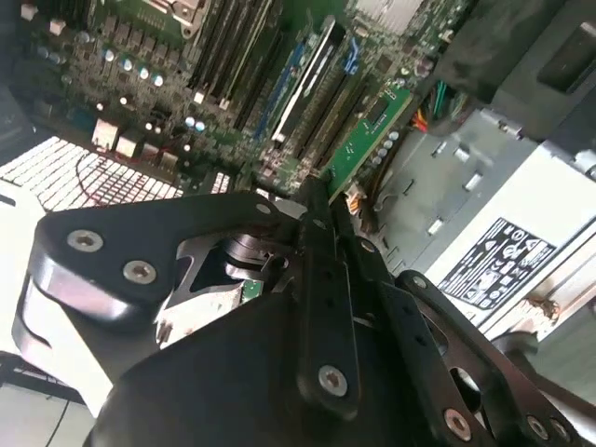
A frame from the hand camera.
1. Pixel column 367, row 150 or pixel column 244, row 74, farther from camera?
Pixel column 244, row 74
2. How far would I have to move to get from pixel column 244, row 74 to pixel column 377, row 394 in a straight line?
About 29.3 cm
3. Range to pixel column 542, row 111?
About 19.6 cm
